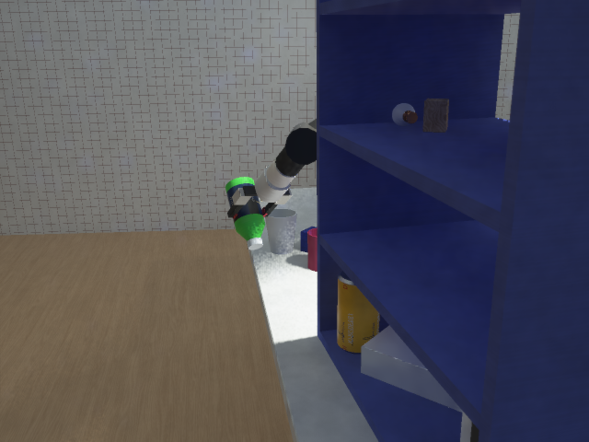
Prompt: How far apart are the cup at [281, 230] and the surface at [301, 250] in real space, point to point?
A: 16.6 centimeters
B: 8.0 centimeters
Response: B

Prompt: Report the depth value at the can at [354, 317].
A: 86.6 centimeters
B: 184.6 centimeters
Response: A

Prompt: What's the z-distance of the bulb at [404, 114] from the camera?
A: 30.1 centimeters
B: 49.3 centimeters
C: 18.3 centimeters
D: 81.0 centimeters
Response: D

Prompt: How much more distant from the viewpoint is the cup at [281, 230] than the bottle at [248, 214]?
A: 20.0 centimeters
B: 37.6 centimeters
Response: A

